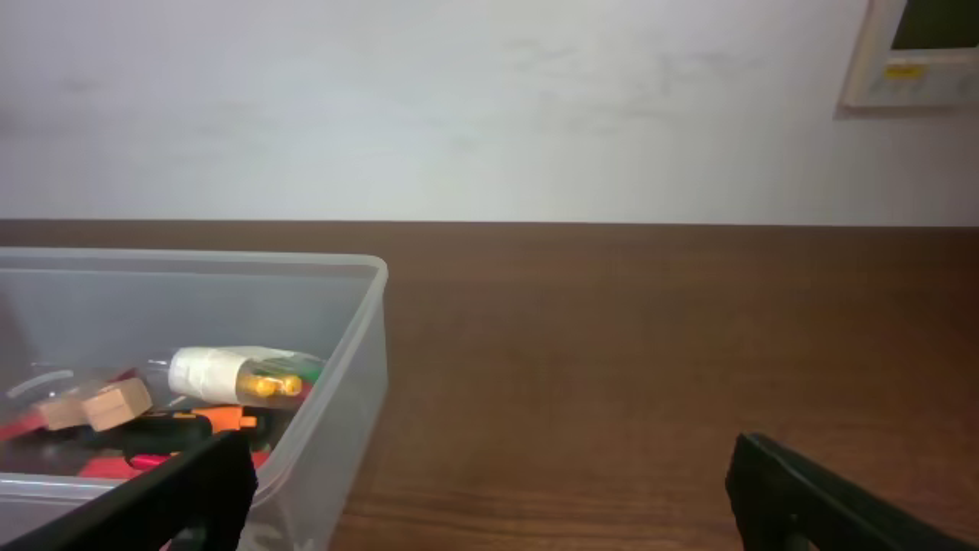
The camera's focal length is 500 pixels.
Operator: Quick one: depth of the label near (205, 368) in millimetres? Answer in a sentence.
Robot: By my estimate, the label near (205, 368) is 298 mm from the camera.
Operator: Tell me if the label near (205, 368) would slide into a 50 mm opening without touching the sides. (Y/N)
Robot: Y
